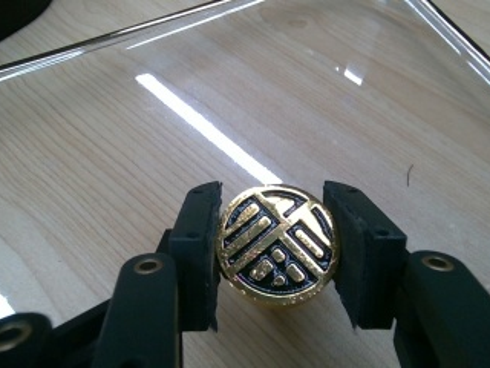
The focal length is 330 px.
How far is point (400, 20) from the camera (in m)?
0.177
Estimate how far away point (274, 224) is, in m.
0.082
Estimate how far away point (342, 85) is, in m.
0.160
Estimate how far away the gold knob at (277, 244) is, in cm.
8.0
